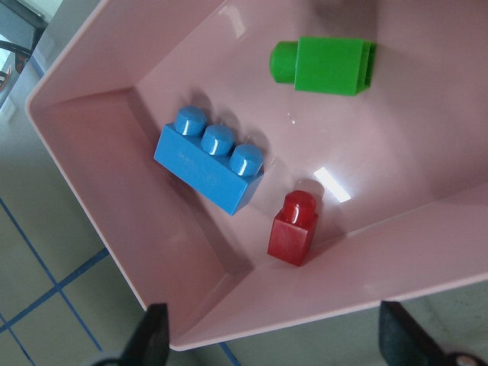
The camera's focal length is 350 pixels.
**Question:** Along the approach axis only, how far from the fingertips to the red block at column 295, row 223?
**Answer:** 13.5 cm

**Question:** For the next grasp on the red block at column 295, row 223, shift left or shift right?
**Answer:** Right

